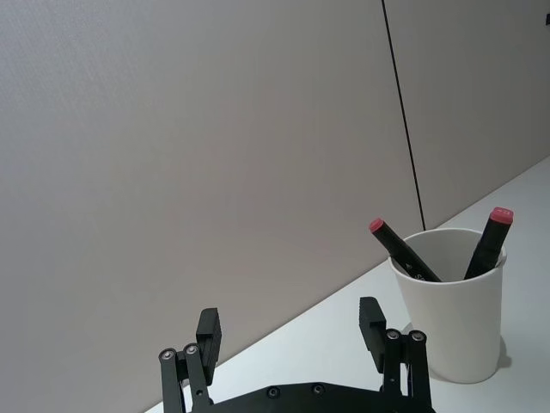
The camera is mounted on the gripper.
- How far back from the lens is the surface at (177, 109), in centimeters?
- 33.3 cm.
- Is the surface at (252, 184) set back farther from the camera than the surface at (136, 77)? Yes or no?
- Yes.
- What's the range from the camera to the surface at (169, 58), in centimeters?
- 32.4 cm.
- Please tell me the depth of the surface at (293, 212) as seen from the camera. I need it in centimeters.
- 41.1 cm.
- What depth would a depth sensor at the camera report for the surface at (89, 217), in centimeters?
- 30.8 cm.
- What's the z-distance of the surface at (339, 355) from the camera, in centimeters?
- 35.5 cm.
